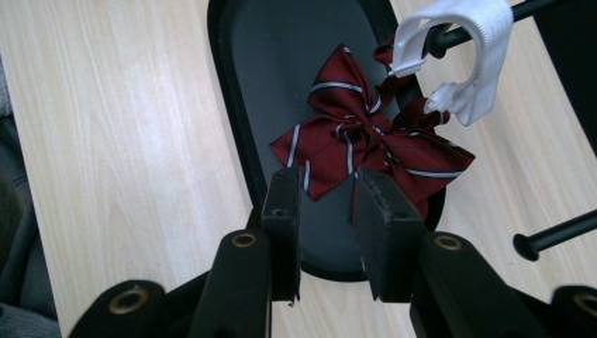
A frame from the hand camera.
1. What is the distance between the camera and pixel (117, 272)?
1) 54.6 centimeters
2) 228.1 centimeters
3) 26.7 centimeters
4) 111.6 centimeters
3
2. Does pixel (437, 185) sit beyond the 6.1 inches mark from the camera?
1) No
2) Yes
2
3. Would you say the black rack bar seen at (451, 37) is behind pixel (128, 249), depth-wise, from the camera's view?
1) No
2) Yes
1
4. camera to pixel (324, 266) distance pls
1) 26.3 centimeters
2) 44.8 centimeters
1
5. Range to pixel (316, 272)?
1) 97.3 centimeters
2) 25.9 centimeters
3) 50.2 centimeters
2
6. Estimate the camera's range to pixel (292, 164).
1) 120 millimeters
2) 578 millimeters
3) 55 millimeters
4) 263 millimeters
4
